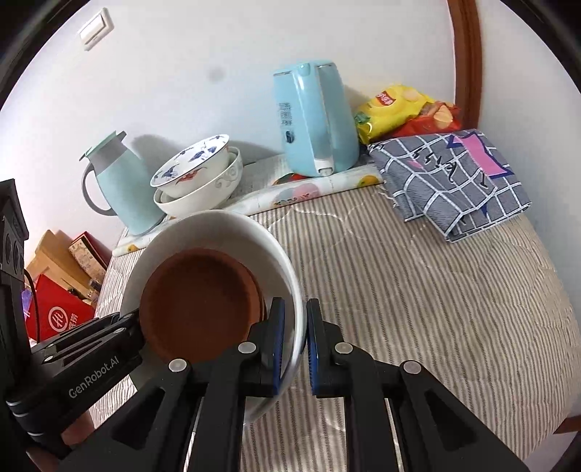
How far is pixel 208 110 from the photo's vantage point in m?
0.390

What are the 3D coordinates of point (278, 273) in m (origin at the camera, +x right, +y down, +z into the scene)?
(-0.009, 0.014, 0.122)

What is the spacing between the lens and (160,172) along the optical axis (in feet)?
1.291

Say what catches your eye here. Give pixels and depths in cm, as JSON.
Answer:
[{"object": "folded checked cloth", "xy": [450, 178], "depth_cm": 27.3}, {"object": "brown saucer", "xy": [196, 305], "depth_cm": 11.9}]

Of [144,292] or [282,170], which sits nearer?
[144,292]

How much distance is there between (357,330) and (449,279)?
0.134m

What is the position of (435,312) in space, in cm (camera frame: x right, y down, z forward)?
(16.1, 7.5, 21.1)

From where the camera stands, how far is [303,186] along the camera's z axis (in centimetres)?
34.9

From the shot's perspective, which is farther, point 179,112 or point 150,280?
point 179,112

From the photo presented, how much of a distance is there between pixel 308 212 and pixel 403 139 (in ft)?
0.655

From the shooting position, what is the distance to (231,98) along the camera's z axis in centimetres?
38.0

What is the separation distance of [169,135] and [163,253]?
43.5 cm

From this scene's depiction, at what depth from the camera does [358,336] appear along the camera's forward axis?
22.3 cm

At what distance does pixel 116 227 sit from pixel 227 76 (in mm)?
587

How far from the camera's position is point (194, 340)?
0.109 meters

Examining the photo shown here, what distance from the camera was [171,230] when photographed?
0.128 m

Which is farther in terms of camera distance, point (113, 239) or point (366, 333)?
point (113, 239)

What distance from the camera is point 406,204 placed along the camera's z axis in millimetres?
286
